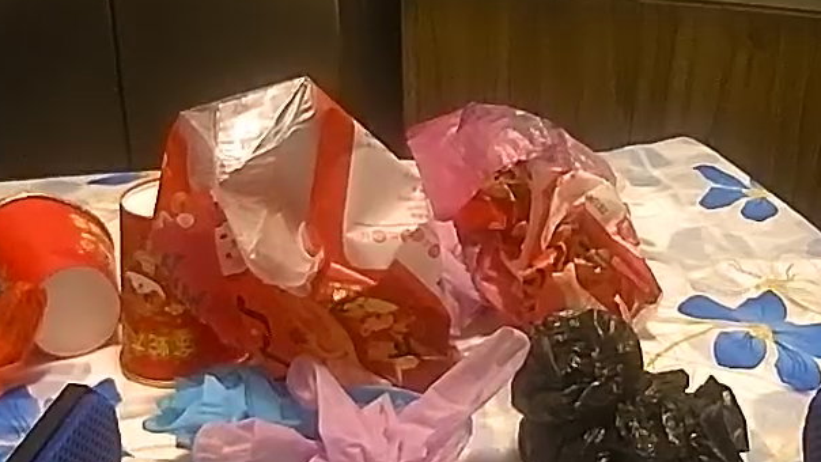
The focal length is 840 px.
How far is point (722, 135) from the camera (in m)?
1.050
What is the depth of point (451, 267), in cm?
40.8
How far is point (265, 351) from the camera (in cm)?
32.8
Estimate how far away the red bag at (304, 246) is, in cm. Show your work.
True span ≈ 10.9 cm
Opposite edges: (174, 279), (430, 215)
Span in pixels = √((430 − 174)² + (279 − 215)²) = 264 px
Distance = focal length × true span ÷ span in pixels = 840 × 10.9 ÷ 264 = 34.7 cm
